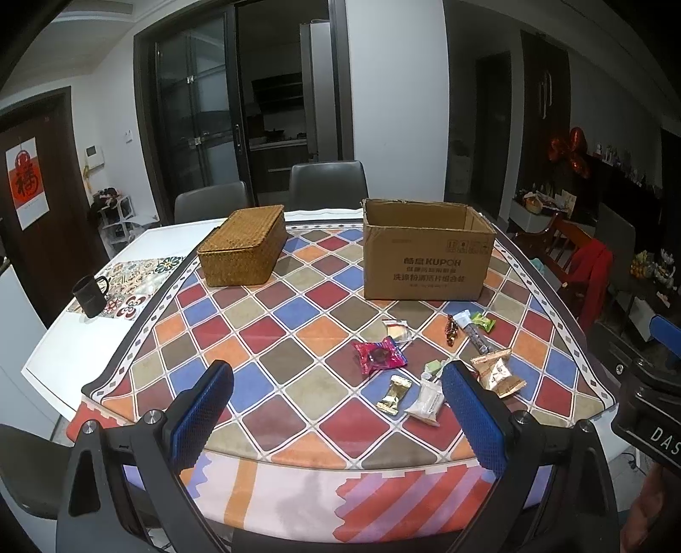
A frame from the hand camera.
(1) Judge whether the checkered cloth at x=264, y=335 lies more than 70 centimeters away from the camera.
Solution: no
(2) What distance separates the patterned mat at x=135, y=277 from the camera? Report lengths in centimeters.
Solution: 63.6 centimeters
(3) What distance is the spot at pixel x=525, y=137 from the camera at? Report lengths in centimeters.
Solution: 174.9 centimeters
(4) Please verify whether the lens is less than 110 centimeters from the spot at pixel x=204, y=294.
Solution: yes
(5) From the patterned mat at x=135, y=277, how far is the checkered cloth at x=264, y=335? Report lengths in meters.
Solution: 0.552 meters
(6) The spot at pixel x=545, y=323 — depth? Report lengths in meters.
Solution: 0.405 meters
